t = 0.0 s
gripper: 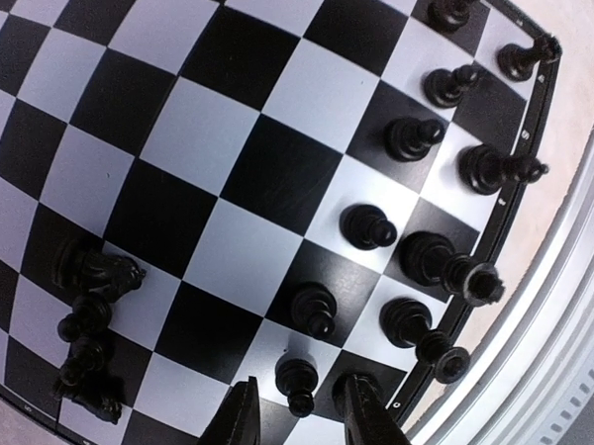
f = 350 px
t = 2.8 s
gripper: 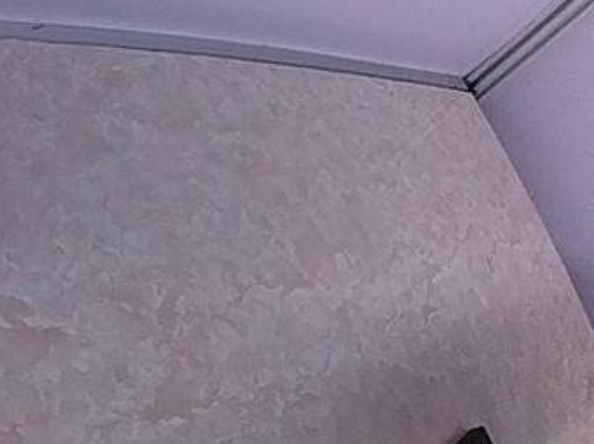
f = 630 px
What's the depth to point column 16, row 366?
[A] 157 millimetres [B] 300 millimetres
[B]
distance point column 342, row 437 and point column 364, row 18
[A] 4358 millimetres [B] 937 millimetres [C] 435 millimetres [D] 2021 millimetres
[C]
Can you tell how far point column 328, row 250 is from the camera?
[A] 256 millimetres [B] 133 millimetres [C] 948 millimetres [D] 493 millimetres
[D]
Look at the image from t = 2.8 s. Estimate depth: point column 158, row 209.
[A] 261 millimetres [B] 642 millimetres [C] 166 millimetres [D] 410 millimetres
[D]
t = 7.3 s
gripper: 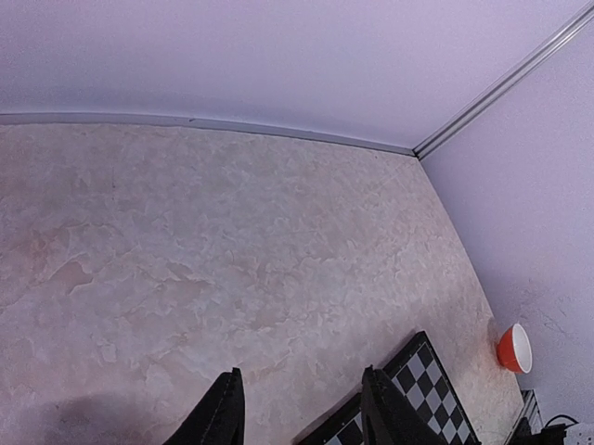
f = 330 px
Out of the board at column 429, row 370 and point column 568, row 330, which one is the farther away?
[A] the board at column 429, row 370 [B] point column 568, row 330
[B]
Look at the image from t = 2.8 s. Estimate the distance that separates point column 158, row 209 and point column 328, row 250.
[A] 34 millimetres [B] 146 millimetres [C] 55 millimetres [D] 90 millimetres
[B]
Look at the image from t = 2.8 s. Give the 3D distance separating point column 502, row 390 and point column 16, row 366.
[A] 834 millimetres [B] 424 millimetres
[B]
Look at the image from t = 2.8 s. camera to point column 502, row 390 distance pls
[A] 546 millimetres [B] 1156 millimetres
[A]
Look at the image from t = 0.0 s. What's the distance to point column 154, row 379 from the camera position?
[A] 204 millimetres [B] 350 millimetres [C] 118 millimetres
[C]
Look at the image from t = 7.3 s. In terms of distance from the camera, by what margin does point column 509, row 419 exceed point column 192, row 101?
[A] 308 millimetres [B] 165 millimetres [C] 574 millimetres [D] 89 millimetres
[D]
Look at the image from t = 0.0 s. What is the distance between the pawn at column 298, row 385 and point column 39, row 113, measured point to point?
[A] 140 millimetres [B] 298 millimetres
[A]
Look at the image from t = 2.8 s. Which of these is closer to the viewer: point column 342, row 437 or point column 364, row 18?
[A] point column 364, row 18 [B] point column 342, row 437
[B]
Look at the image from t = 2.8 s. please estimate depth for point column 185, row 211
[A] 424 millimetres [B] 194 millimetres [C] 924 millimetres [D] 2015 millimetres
[A]
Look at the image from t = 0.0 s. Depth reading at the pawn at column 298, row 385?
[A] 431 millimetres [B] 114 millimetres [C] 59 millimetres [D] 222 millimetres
[B]
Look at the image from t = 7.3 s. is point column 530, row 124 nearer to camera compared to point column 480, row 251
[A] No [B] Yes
[B]
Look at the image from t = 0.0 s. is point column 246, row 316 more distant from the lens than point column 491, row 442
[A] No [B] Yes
[A]
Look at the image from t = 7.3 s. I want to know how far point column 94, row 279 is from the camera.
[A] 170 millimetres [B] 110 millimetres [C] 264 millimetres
[C]
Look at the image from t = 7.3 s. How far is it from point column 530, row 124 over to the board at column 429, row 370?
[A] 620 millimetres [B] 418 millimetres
[A]
